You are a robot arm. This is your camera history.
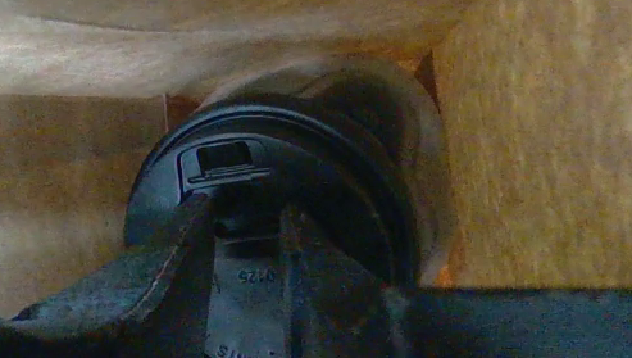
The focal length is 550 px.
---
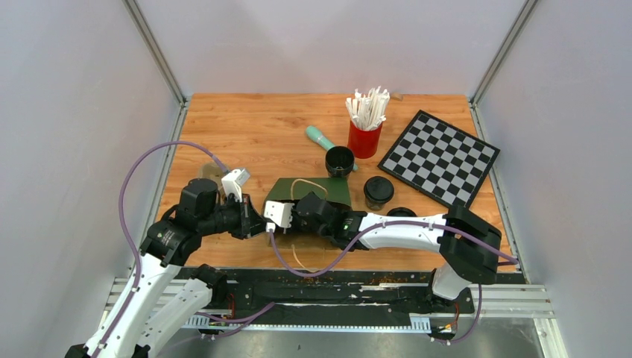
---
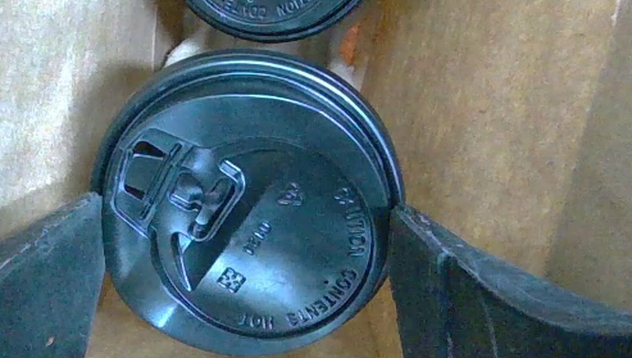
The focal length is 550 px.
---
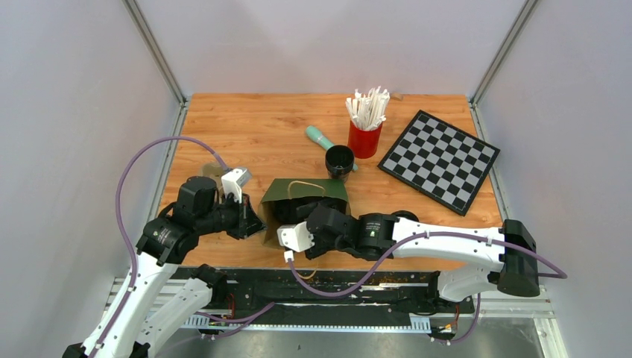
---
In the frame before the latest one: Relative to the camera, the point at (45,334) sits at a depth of 4.1 inches.
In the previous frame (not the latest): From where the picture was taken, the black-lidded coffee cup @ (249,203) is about 5.6 inches away.
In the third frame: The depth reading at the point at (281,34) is 7.0 inches.
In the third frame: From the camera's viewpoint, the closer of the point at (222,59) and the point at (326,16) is the point at (222,59).
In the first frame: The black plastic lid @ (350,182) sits 5.2 inches from the camera.
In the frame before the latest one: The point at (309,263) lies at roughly 5.8 inches from the camera.
